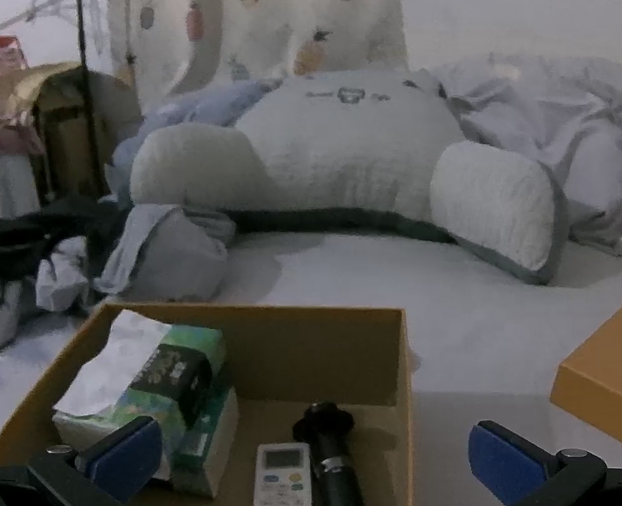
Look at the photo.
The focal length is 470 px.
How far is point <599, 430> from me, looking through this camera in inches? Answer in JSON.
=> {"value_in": 14.6}
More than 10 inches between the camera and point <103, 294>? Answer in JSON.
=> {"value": true}
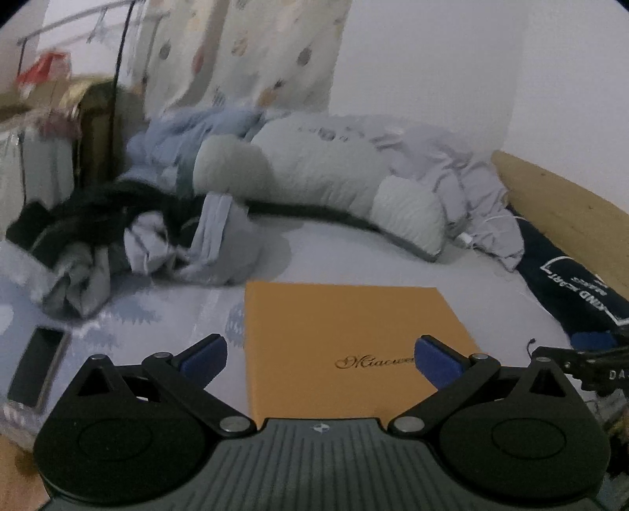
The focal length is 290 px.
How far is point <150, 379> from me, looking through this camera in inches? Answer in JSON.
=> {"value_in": 3.0}
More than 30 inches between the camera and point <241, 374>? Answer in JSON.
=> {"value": false}
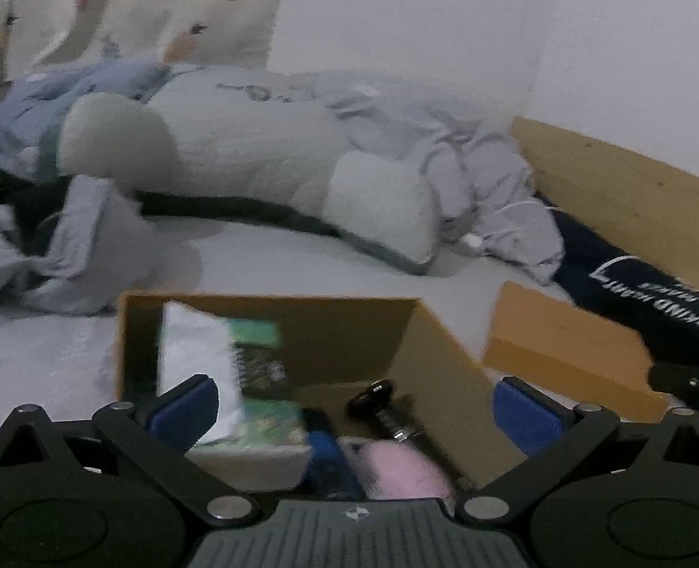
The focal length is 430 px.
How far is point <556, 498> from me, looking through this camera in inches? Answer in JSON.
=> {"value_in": 2.3}
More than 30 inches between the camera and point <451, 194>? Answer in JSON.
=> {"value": true}
